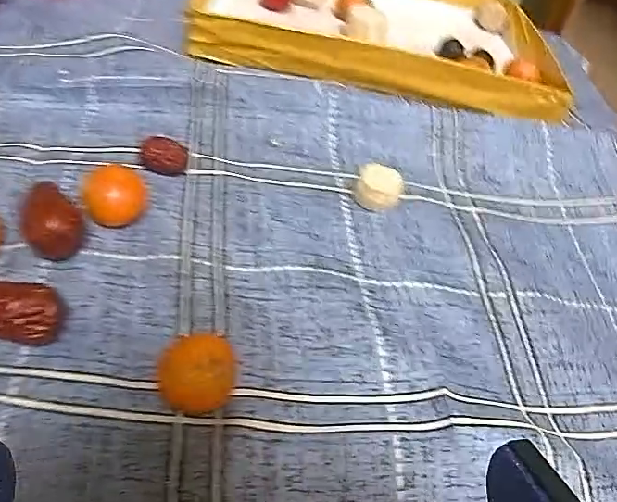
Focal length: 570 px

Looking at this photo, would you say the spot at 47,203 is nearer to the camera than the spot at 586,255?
yes

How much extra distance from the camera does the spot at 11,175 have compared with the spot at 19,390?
84 millimetres

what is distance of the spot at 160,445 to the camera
199 millimetres

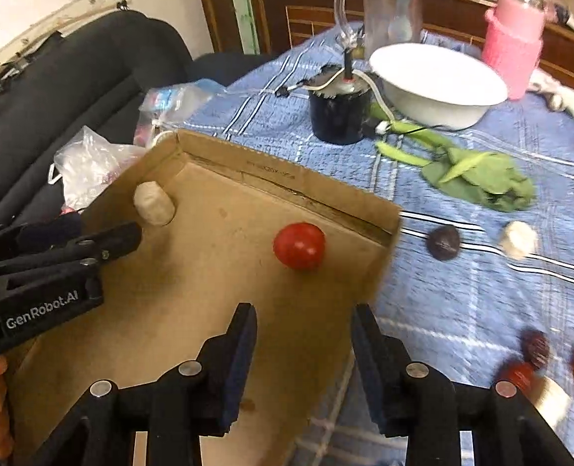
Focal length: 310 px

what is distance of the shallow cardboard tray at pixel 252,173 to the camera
232 millimetres

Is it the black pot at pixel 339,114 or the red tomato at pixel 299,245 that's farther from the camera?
the black pot

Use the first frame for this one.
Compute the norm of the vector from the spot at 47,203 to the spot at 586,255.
312 millimetres

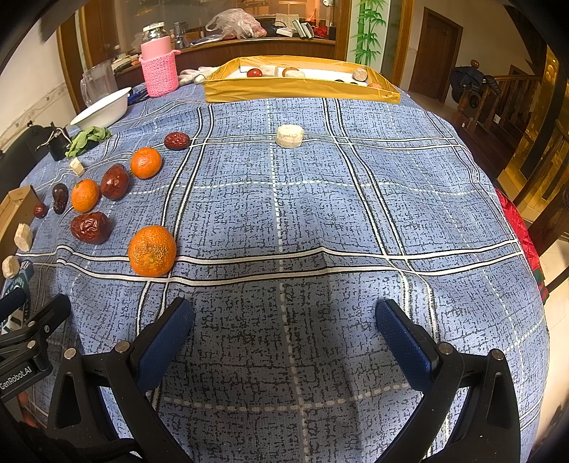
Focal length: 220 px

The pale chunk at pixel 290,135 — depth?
189 millimetres

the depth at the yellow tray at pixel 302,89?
260 millimetres

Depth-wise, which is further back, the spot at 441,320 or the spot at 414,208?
the spot at 414,208

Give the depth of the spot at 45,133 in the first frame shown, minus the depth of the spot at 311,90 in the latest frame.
57 millimetres

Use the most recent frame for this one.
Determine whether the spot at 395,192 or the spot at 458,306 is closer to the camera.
the spot at 458,306

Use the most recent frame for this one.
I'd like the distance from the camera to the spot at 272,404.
81 millimetres

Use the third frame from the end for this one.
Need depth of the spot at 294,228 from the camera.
297 millimetres

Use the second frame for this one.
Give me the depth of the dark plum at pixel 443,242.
181 millimetres

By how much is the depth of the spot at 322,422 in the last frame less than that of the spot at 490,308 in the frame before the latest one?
88 millimetres

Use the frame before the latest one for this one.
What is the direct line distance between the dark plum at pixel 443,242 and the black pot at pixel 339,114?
137 millimetres

